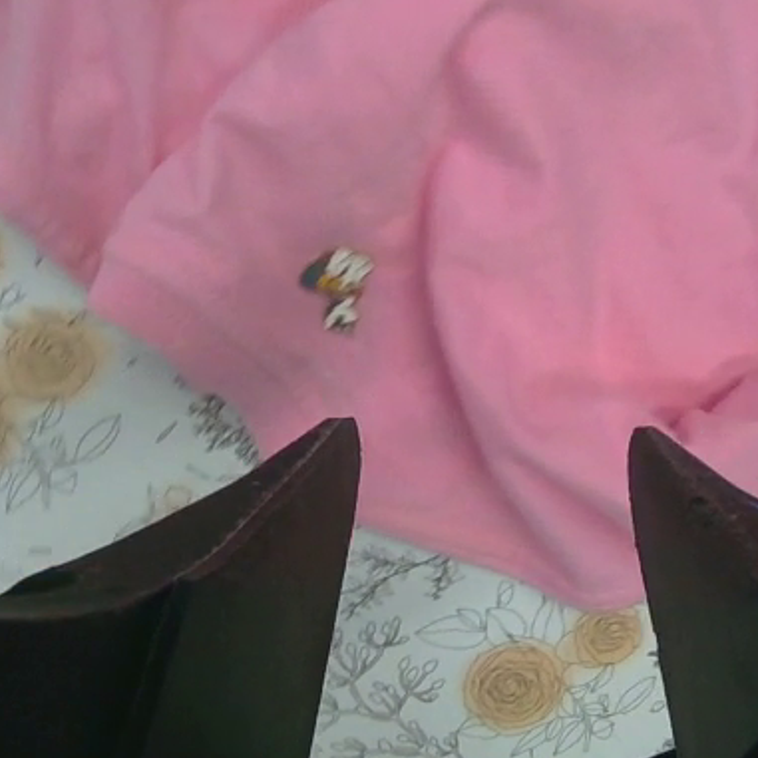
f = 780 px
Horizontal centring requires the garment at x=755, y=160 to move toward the left.
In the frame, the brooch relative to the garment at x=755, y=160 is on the left.
